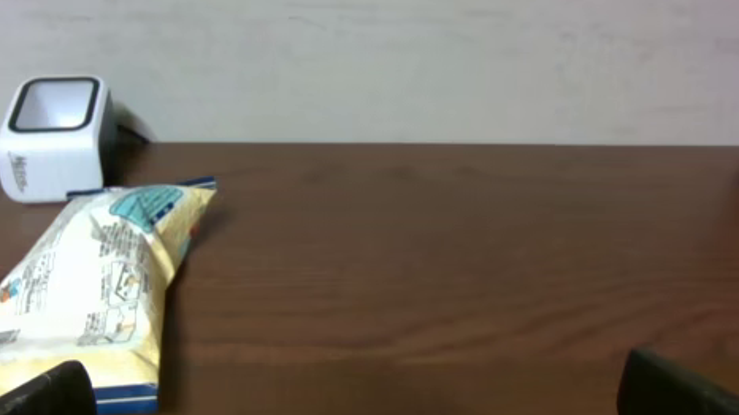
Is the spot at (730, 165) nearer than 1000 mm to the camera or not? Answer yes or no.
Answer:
yes
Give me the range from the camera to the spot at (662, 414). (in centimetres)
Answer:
8 cm
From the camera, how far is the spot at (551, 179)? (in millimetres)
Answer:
554 mm
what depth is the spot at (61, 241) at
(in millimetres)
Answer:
329 mm
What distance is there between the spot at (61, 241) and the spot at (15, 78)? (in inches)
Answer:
13 in
